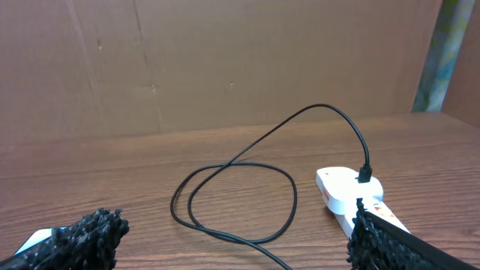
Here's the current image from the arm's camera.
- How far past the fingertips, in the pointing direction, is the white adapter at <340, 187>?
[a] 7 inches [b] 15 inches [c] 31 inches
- [a]
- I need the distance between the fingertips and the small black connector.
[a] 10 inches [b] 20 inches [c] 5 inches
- [a]
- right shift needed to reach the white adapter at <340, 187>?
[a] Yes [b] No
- [a]
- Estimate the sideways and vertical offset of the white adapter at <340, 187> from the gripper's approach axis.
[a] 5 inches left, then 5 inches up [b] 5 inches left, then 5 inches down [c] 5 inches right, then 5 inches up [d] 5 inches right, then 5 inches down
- [d]
